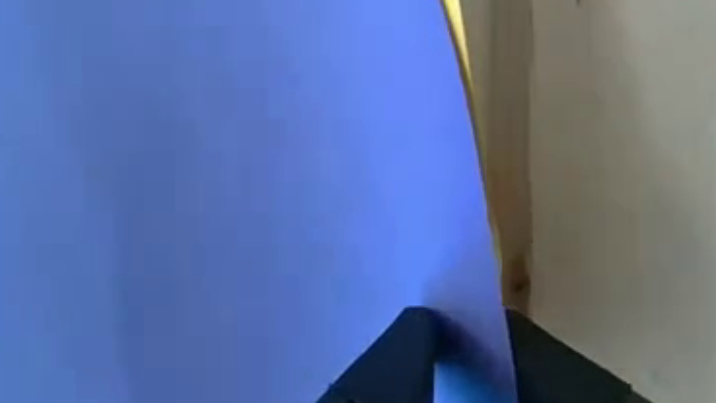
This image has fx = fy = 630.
> What depth does the camera see pixel [104, 170] at?
4.6 inches
> Give me the direct distance from pixel [104, 170] to pixel [230, 172].
0.9 inches
> Measure the straight-line distance from pixel [613, 39] to pixel [94, 34].
3.7 inches
> Can you tell how far pixel [230, 172] is from the camera?
4.5 inches
> Judging from the image, how far is pixel [189, 127] from pixel [705, 205]?
3.9 inches
